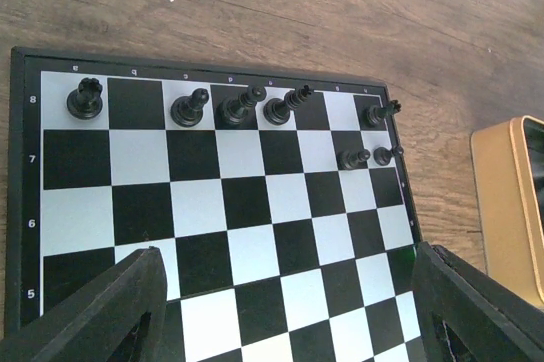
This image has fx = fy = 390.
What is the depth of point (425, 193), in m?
0.364
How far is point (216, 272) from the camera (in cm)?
22.4
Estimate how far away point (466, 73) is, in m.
0.468
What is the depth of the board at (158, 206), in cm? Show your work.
Physical span ≈ 27.9 cm
Edges: (8, 203), (414, 213)
Apparent span = √((414 - 8)² + (213 - 203)²) = 406 px
Depth = focal length × physical span / apparent span = 390 × 27.9 / 406 = 26.8 cm
